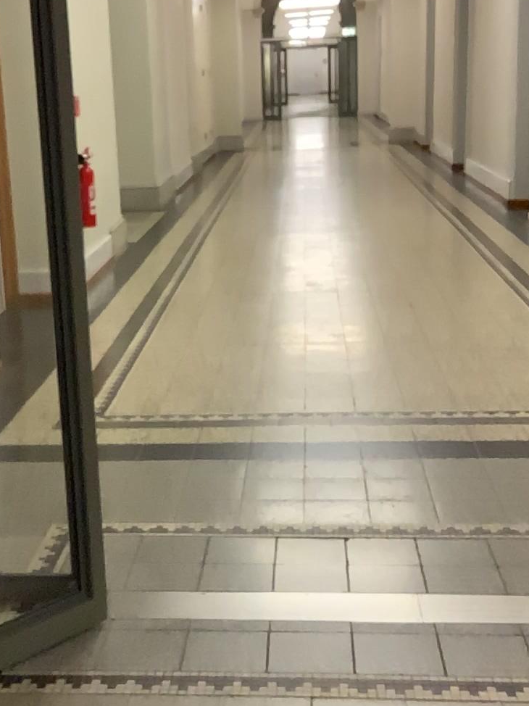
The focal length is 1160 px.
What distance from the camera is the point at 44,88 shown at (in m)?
2.63

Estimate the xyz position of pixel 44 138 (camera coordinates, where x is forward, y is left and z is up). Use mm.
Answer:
(2650, 507, 497)

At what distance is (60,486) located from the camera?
3704 millimetres

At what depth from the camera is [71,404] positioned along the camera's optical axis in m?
2.82

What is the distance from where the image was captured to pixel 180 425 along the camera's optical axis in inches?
176

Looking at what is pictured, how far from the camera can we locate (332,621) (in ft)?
9.54

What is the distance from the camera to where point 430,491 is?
382cm

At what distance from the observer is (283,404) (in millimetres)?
4742

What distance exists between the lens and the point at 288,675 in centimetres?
265

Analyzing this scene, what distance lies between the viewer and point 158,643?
9.16 feet
